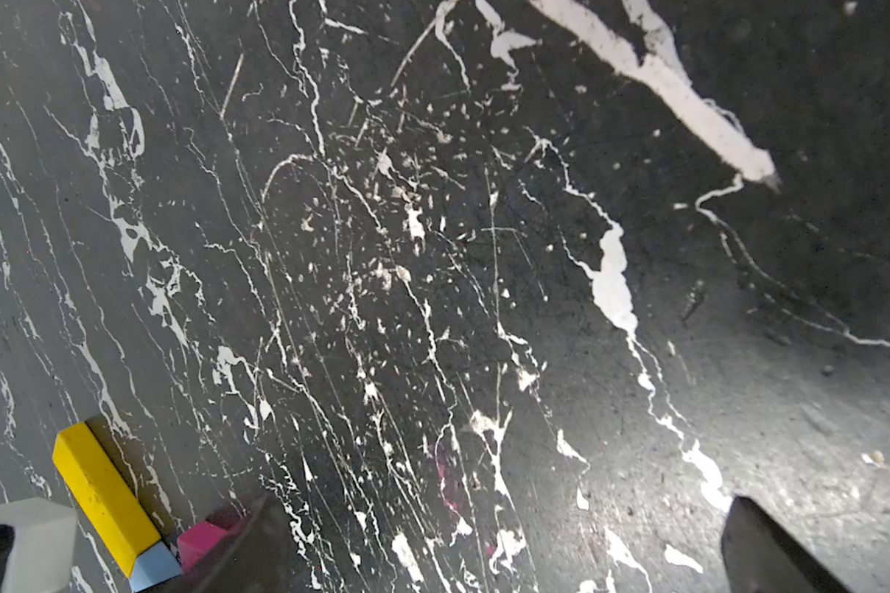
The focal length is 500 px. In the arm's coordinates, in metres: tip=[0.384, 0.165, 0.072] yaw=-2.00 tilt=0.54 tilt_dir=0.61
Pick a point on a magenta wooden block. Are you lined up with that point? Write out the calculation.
Magenta wooden block: pixel (202, 531)
Spot straight below the gripper: (604, 385)
Error right in the image ≈ -0.203 m
Error up in the image ≈ -0.118 m
Image right, in the arm's axes = (cos(yaw), sin(yaw)) = (cos(-2.00), sin(-2.00)) = (-0.416, -0.909)
Image up, in the arm's axes = (-sin(yaw), cos(yaw)) = (0.909, -0.416)
Move = error right × image right + error up × image up = -0.203 × (-0.416, -0.909) + (-0.118) × (0.909, -0.416) = (-0.023, 0.234) m
Target = tip + move = (0.384, 0.165) + (-0.023, 0.234) = (0.361, 0.399) m
Length of the move = √((-0.023)² + 0.234²) = 0.235 m
Lined up (within 0.02 m)? 0.235 ≥ 0.02, so no
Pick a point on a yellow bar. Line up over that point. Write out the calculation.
Yellow bar: pixel (118, 518)
Spot straight below the gripper: (604, 385)
Error right in the image ≈ -0.282 m
Error up in the image ≈ -0.139 m
Image right, in the arm's axes = (cos(yaw), sin(yaw)) = (cos(-2.00), sin(-2.00)) = (-0.416, -0.909)
Image up, in the arm's axes = (-sin(yaw), cos(yaw)) = (0.909, -0.416)
Move = error right × image right + error up × image up = -0.282 × (-0.416, -0.909) + (-0.139) × (0.909, -0.416) = (-0.009, 0.314) m
Target = tip + move = (0.384, 0.165) + (-0.009, 0.314) = (0.375, 0.479) m
Length of the move = √((-0.009)² + 0.314²) = 0.314 m
Lined up before the move (within 0.02 m)? 0.314 ≥ 0.02, so no
